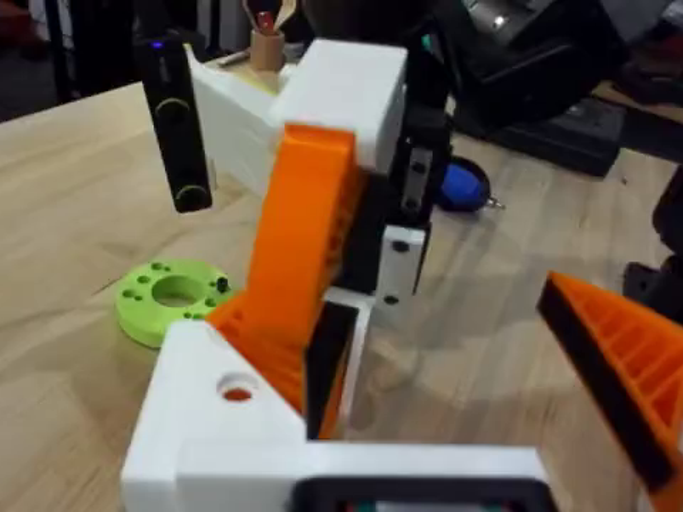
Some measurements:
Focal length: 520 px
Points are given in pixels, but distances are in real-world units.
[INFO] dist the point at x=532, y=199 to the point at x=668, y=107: 1170 millimetres
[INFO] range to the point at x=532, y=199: 641 millimetres
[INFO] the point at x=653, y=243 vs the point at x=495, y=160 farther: The point at x=495, y=160
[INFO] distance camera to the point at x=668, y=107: 1526 millimetres
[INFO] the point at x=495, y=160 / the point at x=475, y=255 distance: 253 millimetres
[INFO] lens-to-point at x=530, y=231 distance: 578 millimetres
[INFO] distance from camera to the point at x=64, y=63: 2230 millimetres
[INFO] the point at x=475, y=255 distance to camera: 519 millimetres
